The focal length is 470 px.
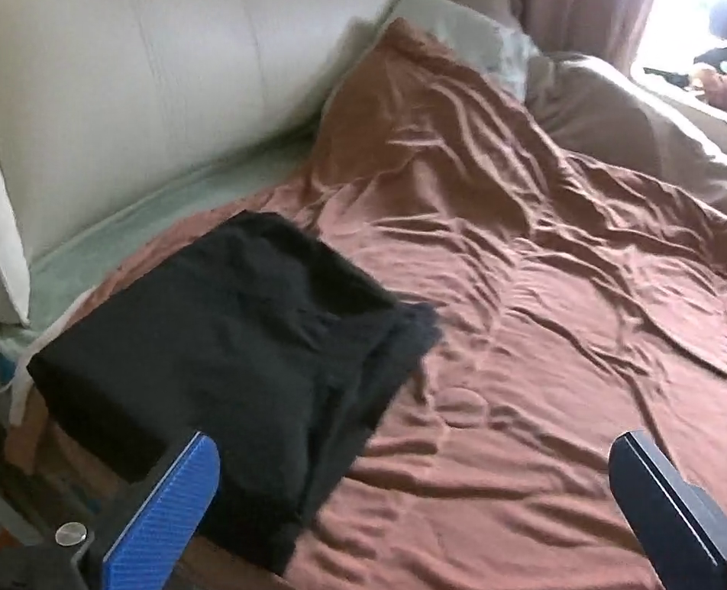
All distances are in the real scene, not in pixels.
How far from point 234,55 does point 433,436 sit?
615 millimetres

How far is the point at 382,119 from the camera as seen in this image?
807mm

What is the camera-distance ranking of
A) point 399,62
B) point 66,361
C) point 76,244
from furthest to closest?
point 399,62
point 76,244
point 66,361

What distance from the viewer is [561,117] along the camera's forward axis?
3.305 ft

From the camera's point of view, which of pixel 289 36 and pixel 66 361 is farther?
pixel 289 36

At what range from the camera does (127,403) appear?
0.310 metres

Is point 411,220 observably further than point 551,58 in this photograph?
No

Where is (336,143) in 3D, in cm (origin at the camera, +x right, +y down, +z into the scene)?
(-5.2, -27.3, 81.5)

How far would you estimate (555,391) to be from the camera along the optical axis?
46.7cm

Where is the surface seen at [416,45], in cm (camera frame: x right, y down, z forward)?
(10.4, -53.7, 90.3)

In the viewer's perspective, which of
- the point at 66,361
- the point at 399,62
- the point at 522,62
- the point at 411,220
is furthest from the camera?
the point at 522,62

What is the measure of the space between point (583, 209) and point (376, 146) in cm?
39.5

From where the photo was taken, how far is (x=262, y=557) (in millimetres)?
284

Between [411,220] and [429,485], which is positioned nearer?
[429,485]

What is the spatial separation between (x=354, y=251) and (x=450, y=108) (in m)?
0.385

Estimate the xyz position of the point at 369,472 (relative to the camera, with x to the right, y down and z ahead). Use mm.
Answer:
(3, 146, 367)

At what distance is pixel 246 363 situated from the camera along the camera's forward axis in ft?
1.233

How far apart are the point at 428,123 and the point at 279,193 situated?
0.302 meters

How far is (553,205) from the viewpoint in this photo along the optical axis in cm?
79.4

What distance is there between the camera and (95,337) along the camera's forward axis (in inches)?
14.01

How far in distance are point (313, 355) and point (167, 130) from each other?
1.365ft

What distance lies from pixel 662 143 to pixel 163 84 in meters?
1.105

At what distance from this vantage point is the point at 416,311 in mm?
490
